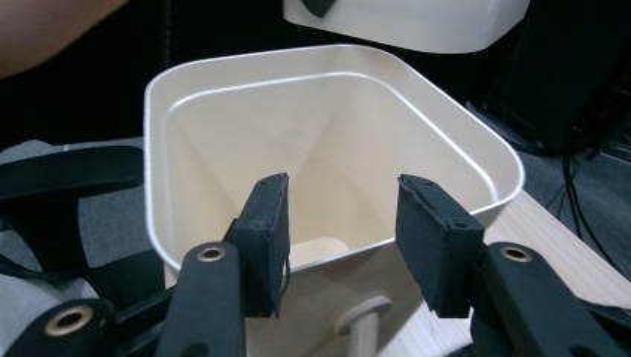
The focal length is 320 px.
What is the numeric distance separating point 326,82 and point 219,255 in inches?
8.26

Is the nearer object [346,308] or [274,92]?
[346,308]

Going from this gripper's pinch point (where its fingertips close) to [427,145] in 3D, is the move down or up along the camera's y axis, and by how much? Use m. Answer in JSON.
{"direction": "up", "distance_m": 0.028}

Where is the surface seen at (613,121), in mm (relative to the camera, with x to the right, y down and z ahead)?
(1474, -280, 1583)

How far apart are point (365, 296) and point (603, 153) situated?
2162 mm

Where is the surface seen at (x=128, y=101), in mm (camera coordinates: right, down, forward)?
(-726, -298, 1256)

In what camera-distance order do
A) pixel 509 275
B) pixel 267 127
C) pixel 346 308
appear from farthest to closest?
1. pixel 267 127
2. pixel 346 308
3. pixel 509 275

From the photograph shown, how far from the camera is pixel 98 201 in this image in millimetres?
1290

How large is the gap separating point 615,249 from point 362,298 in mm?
1624

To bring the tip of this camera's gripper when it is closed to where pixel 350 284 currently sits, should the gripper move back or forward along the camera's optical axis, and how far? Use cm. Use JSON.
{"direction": "forward", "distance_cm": 2.1}

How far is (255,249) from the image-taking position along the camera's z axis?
2.87 inches

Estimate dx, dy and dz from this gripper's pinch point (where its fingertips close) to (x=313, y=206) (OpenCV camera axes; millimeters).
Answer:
(-10, 23, 228)

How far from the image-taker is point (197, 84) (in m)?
0.219

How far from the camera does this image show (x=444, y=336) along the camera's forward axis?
15.00 inches

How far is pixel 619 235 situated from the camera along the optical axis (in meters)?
1.315

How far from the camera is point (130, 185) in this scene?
47.0 centimetres

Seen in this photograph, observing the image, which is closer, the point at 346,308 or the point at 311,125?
the point at 346,308

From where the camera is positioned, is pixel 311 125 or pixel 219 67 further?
pixel 311 125

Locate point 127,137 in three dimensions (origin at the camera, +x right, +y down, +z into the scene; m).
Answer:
(-0.802, -0.173, 1.377)

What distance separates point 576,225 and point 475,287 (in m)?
1.662

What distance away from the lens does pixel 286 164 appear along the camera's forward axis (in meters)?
0.293

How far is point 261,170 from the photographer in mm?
287

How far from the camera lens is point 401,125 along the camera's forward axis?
236mm

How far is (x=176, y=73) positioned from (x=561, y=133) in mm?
1880

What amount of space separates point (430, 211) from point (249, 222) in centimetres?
4.4

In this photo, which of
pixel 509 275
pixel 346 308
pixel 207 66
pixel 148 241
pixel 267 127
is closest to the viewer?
pixel 509 275

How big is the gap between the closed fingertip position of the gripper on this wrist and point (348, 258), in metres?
0.022
